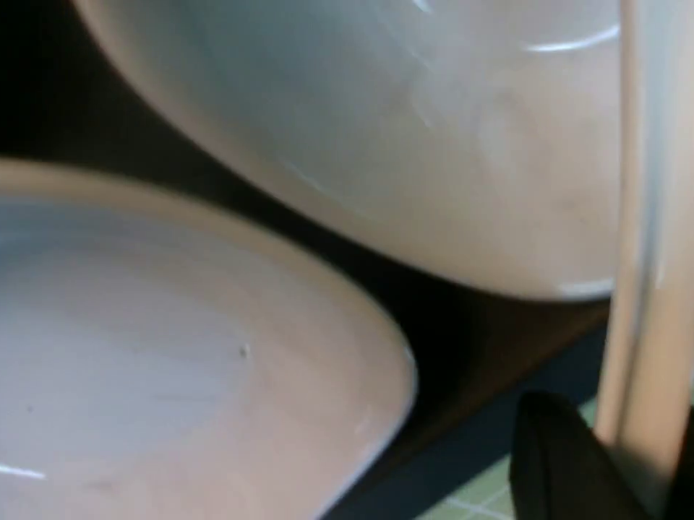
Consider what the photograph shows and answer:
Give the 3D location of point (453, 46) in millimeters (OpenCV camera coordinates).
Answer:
(19, -38, 116)

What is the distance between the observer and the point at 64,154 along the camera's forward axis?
0.116m

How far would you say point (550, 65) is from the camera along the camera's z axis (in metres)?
0.116

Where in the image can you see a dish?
(422, 145)

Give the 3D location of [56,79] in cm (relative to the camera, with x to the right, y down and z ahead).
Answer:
(-4.7, -2.9, 10.8)

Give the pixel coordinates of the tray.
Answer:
[494,382]

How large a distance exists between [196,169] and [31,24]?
0.113 feet

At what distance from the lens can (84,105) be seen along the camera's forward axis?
4.38 inches

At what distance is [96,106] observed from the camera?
112 millimetres

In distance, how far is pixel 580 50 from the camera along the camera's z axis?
115 millimetres

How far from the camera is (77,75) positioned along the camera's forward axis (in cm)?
10.8

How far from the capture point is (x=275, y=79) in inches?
4.45

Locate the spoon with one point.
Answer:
(665, 217)

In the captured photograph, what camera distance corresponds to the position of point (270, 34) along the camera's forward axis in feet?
0.358
